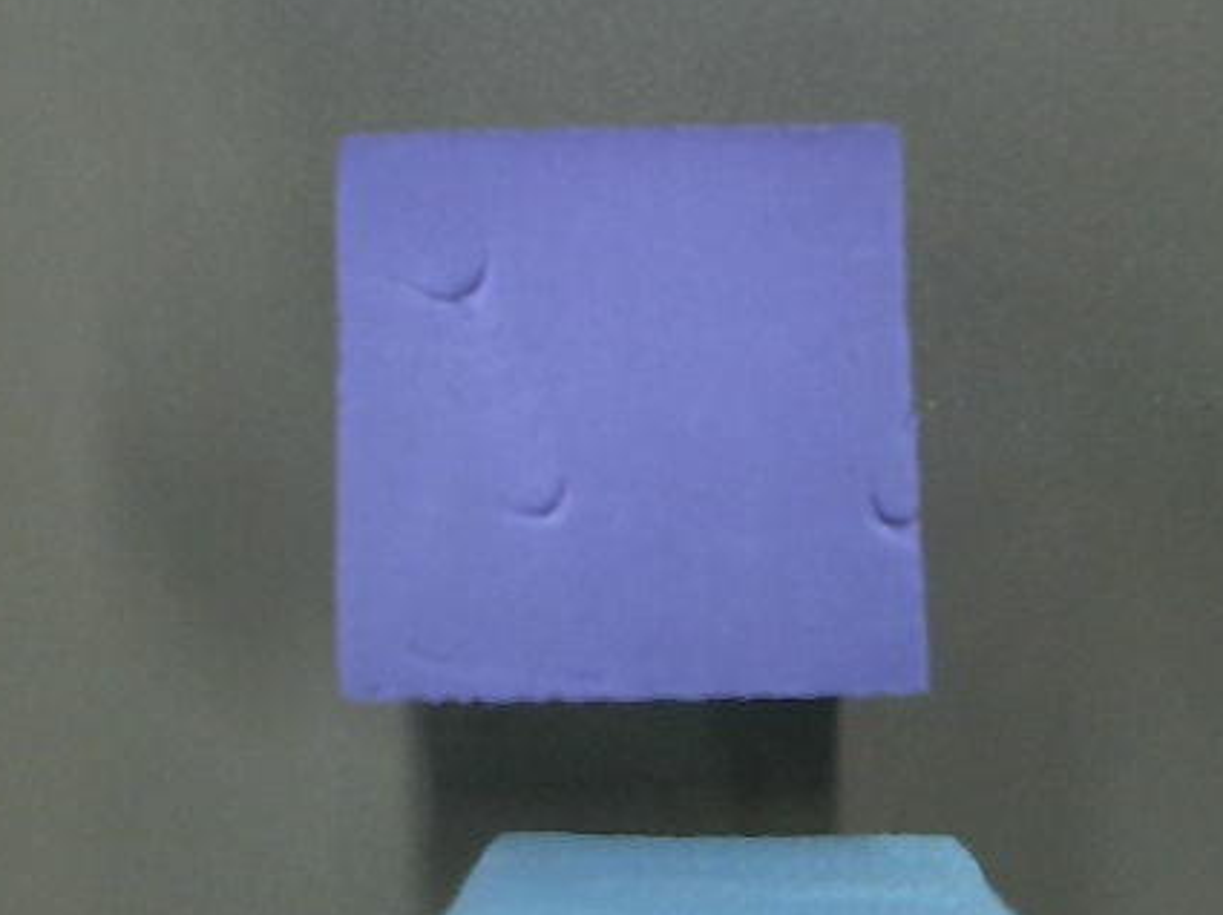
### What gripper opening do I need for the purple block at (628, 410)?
Best guess: 6.1 centimeters.

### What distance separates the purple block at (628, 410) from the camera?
14.1 centimeters from the camera.

